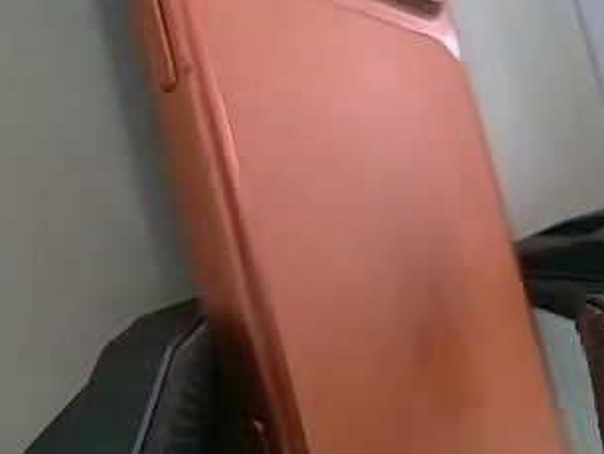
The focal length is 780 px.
Q: Point (119, 419) — depth?
A: About 7.2 centimetres.
Q: Which lies at the greater depth: point (431, 222) or point (74, 186)?
A: Point (431, 222).
Q: How much distance separates the camera from point (237, 328)?
A: About 8.7 centimetres.
Q: What depth does the camera see point (381, 204) at?
A: About 11.6 centimetres.
